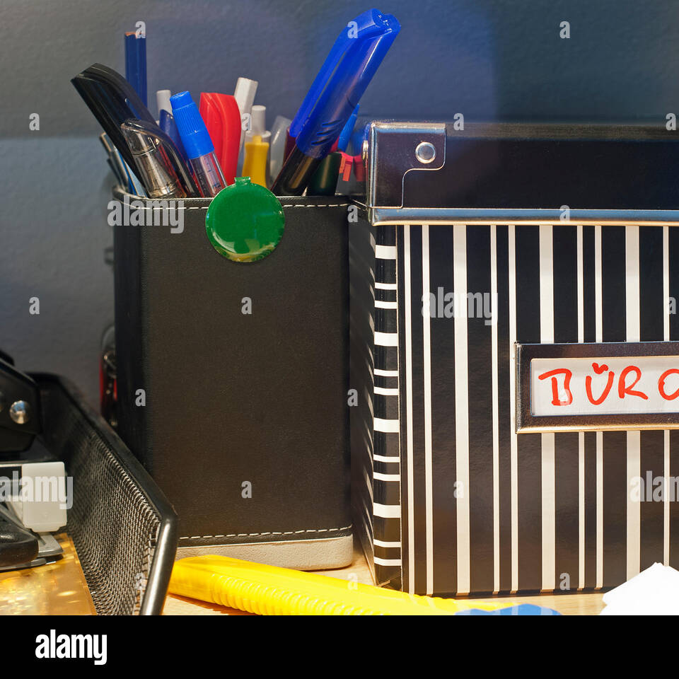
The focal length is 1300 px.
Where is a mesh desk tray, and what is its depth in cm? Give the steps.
Position in the image: (109, 506)
Edge pixels: (54, 375), (152, 612)
Size in the image = √((152 − 54)² + (612 − 375)²) = 256 px
Actual size ≈ 7.1 cm
Depth = focal length × actual size ÷ size in the image = 1300 × 7.1 ÷ 256 = 36.1 cm
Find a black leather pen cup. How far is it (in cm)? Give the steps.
Position in the image: (239, 379)
Edge pixels: (203, 199), (278, 564)
Size in the image = √((278 − 203)² + (564 − 199)²) = 373 px
Actual size ≈ 10.7 cm
Depth = focal length × actual size ÷ size in the image = 1300 × 10.7 ÷ 373 = 37.3 cm
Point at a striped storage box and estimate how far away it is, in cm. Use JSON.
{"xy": [601, 303], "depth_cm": 35.8}
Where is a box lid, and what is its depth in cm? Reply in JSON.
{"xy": [619, 173], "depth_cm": 35.2}
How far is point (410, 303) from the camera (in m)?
0.354
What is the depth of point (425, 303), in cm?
35.4
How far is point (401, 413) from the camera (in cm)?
35.7
